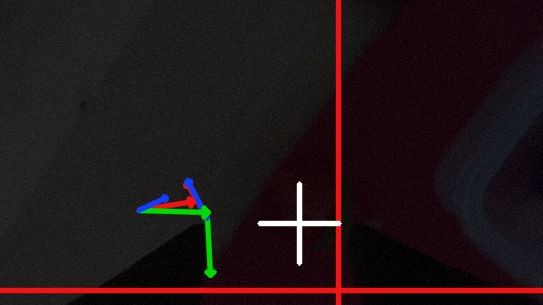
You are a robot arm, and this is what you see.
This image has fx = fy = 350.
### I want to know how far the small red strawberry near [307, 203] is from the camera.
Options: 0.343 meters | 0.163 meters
0.163 meters

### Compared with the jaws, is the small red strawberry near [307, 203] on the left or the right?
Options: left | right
right

